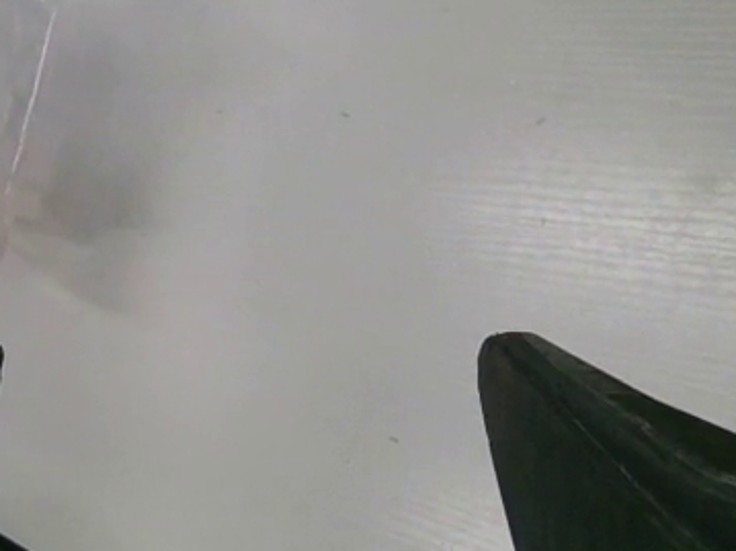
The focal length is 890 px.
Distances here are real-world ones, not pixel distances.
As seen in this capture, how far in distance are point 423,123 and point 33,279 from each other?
1.038ft

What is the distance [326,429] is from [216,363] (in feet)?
0.276

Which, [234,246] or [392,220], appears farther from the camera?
[234,246]

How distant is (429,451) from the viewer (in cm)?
42.9

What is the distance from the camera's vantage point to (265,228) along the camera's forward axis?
49.7 cm

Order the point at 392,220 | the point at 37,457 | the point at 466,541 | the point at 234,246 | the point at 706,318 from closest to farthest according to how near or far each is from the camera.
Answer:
the point at 706,318 < the point at 466,541 < the point at 392,220 < the point at 234,246 < the point at 37,457

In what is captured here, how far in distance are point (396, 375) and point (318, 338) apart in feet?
0.166

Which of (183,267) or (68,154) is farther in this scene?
(68,154)

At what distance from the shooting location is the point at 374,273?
1.497ft

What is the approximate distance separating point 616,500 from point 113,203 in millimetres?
511

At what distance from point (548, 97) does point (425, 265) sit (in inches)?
3.84

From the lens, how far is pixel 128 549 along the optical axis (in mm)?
527

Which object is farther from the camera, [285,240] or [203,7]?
[203,7]

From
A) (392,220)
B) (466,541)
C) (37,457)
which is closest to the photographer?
(466,541)

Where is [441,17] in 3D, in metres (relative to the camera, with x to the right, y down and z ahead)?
(0.036, -0.132, 0.452)

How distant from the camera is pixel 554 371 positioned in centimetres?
12.1

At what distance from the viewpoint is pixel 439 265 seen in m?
0.437

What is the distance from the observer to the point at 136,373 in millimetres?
539

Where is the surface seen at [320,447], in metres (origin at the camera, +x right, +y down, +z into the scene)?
(-0.026, 0.088, 0.462)

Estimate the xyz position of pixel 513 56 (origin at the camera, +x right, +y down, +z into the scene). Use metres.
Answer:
(0.068, -0.105, 0.429)

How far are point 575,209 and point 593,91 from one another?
0.054 meters

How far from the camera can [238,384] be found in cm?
49.6

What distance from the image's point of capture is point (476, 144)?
434 millimetres
